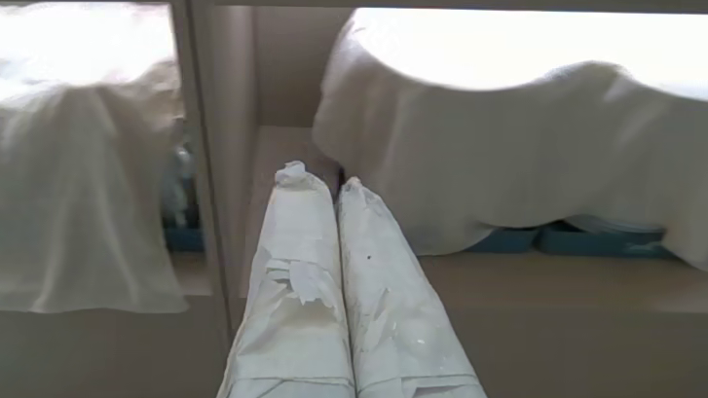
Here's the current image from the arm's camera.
Q: Which of the surface at (204,310) and the surface at (187,385) is at the front, depth-wise?
A: The surface at (204,310) is closest.
Q: Which of the surface at (577,146) and the surface at (626,383) is at the front, depth-wise?
A: The surface at (577,146) is closest.
Q: Which of the surface at (353,135) and the surface at (577,384) is at the front, depth-wise?
A: The surface at (353,135) is closest.
